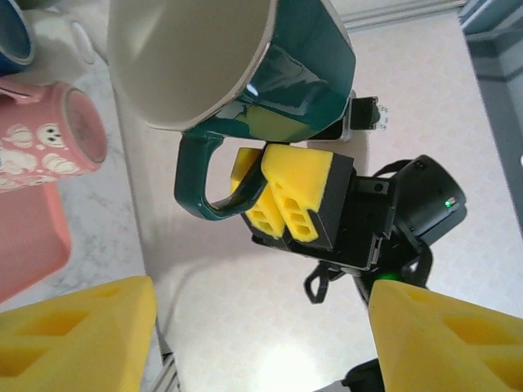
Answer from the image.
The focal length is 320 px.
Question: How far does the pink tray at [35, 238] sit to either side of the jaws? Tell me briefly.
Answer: 0.268 m left.

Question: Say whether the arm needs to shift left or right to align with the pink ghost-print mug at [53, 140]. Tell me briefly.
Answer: Left, no doubt.

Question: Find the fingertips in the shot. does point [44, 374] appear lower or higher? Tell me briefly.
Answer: In the shot, point [44, 374] appears lower than the fingertips.

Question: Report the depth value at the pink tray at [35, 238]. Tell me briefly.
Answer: Around 0.371 m.

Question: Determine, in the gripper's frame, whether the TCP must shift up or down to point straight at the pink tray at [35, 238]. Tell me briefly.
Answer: Go down.

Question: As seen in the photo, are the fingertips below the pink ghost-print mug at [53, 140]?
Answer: Yes.

